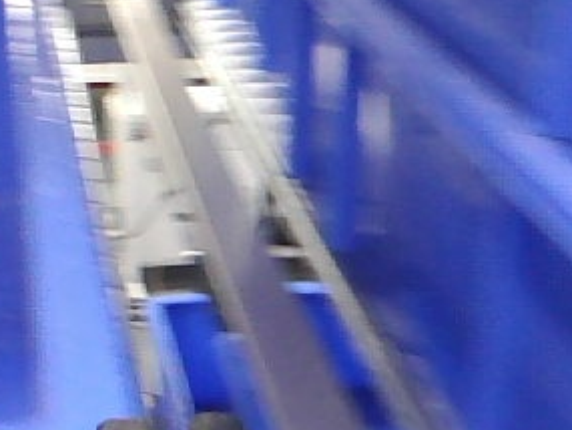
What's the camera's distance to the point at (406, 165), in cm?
48.8cm or so.
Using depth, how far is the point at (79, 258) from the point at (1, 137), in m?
Close to 0.392m.
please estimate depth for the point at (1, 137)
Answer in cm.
The depth is 63.9cm.
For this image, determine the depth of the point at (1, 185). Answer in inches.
It's roughly 25.7in from the lens.
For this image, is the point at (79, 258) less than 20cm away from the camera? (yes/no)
no
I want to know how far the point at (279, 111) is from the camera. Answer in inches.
The depth is 32.2in.
